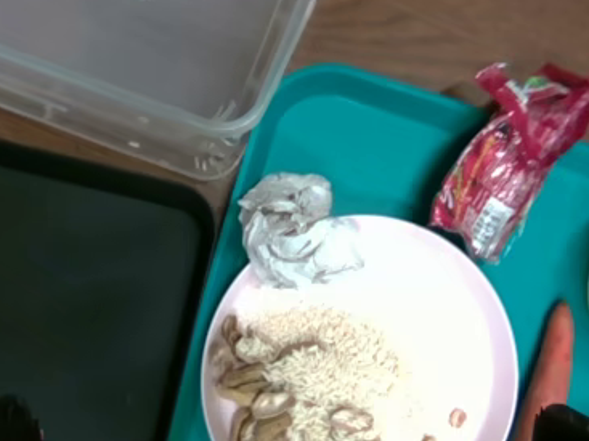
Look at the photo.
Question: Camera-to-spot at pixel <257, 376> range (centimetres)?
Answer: 29.5 cm

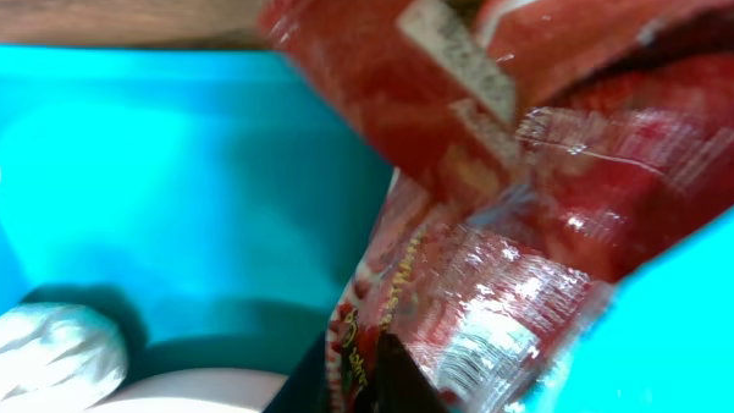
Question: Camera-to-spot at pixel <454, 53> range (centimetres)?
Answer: 7.8 cm

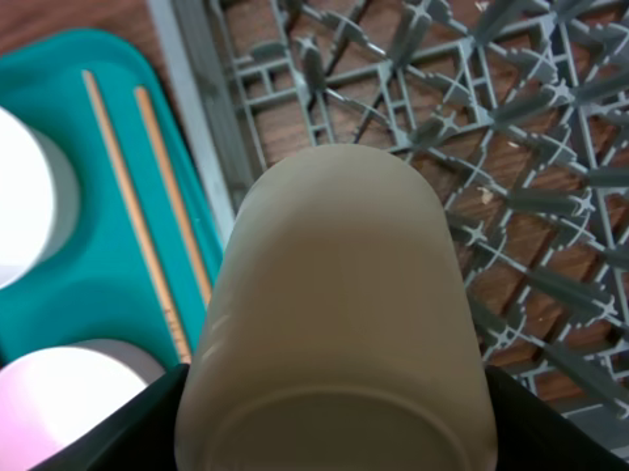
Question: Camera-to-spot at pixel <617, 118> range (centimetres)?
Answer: 24.8 cm

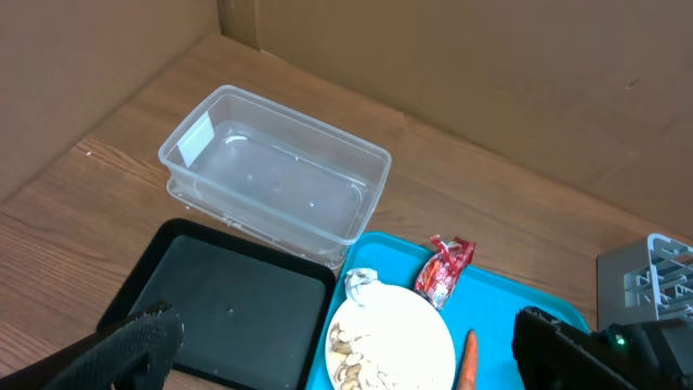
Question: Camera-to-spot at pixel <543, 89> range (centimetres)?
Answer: 62.6 cm

